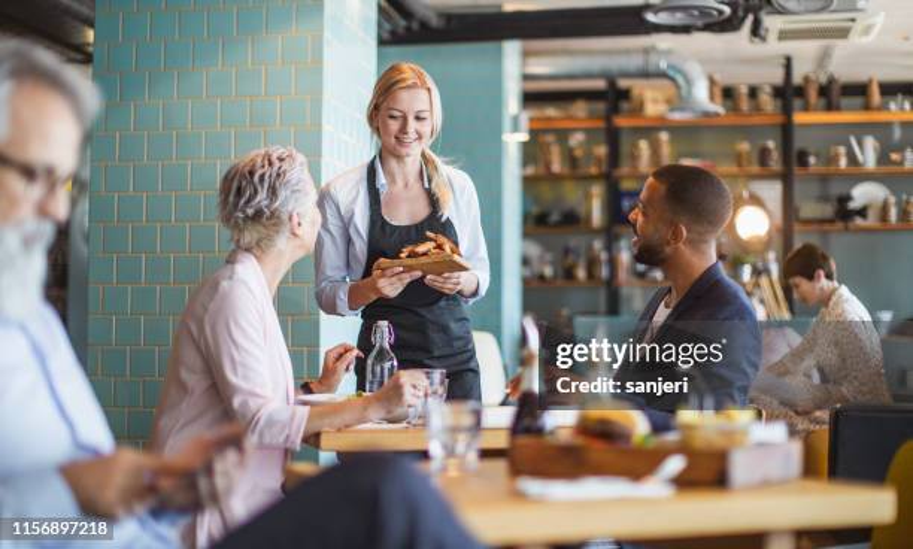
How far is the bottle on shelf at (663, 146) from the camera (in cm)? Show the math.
Endpoints: (660, 129), (664, 165)
Physical size: about 31.1 cm
Apparent size = sqrt((664 - 660)^2 + (165 - 129)^2) = 36 px
Focal length: about 1190 px
Distance = focal length * physical size / apparent size = 1190 * 31.1 / 36 = 1028.0 cm
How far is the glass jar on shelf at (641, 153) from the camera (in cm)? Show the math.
Endpoints: (641, 138), (642, 172)
Physical size: about 29.9 cm
Apparent size = sqrt((642 - 641)^2 + (172 - 138)^2) = 34 px
Distance = focal length * physical size / apparent size = 1190 * 29.9 / 34 = 1046.5 cm
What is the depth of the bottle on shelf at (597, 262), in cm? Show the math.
Endpoints: (596, 238), (598, 280)
Physical size: about 37.3 cm
Apparent size = sqrt((598 - 596)^2 + (280 - 238)^2) = 42 px
Distance = focal length * physical size / apparent size = 1190 * 37.3 / 42 = 1056.8 cm
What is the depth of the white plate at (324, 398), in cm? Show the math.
Endpoints: (297, 396), (351, 396)
Physical size: about 14.0 cm
Apparent size = 351 - 297 = 54 px
Distance = focal length * physical size / apparent size = 1190 * 14.0 / 54 = 308.5 cm
